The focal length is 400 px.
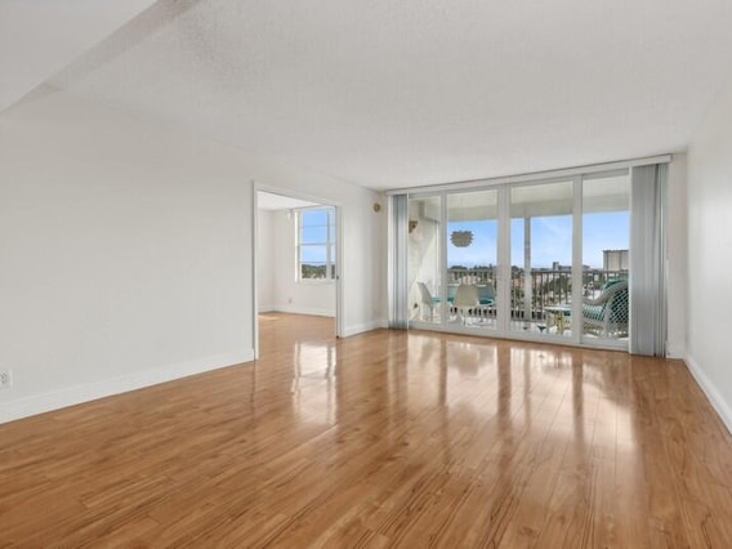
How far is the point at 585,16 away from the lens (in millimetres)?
1998

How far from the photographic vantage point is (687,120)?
337cm

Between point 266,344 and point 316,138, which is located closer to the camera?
point 316,138

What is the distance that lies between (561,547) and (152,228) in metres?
3.67

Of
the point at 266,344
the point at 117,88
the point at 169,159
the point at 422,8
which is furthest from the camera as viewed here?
the point at 266,344

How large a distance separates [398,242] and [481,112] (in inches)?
138

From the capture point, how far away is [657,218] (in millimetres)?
4473

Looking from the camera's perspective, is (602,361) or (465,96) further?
(602,361)

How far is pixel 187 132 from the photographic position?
379 centimetres

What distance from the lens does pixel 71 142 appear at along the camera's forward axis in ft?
10.1

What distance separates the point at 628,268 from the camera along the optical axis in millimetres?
4785

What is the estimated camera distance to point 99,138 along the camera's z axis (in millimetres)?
3229

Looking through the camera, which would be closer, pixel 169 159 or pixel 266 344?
pixel 169 159

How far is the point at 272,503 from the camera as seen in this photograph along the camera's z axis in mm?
1832

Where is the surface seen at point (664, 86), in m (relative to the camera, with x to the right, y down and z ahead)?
(2.13, -1.34, 2.76)

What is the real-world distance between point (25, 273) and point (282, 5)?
2532mm

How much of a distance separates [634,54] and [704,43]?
1.12ft

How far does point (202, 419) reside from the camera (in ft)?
9.28

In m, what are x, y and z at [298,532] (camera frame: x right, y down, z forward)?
(-0.27, 1.06, 1.63)

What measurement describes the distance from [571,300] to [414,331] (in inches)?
92.2

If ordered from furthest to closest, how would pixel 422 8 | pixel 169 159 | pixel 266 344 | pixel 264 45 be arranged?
pixel 266 344 → pixel 169 159 → pixel 264 45 → pixel 422 8

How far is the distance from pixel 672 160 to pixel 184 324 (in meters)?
5.49

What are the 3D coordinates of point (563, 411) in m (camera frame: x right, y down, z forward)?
(1.46, 1.01, 2.87)
